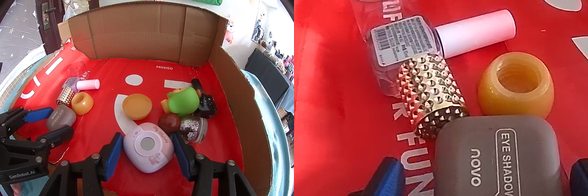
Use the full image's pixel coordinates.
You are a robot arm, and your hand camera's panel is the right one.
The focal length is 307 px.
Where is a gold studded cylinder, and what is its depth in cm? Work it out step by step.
Position in the image: (430, 90)
Edge pixels: (404, 107), (456, 83)
Size in pixels = sqrt((456 - 404)**2 + (107 - 83)**2) = 57 px
Real size ~ 2.4 cm
Distance = focal length * real size / size in pixels = 307 * 2.4 / 57 = 12.9 cm
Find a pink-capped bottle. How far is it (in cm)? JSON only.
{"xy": [438, 39], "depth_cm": 14.8}
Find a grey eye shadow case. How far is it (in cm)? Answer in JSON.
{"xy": [498, 175], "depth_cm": 10.7}
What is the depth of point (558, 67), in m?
0.167
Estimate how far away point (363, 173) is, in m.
0.121
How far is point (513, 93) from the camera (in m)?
0.131
